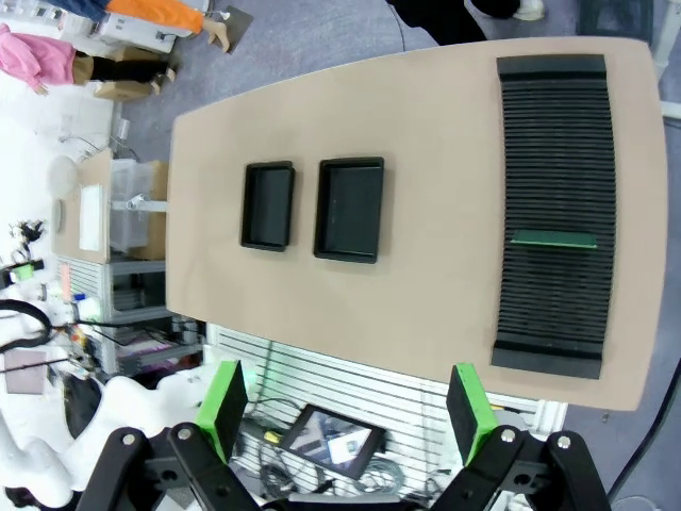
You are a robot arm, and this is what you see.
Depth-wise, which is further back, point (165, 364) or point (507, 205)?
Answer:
Point (165, 364)
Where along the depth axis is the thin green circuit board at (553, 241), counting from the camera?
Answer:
Approx. 486mm
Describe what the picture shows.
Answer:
A robot gripper with green-lined fingers faces a tan tabletop holding two black trays and a black ribbed rack with a thin green piece in it, with lab equipment and people in the background.
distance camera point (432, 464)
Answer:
Approx. 789mm
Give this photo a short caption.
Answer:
Robot workspace with trays and a ribbed rack
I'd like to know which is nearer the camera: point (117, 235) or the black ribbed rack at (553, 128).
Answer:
The black ribbed rack at (553, 128)
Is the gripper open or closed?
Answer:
Open
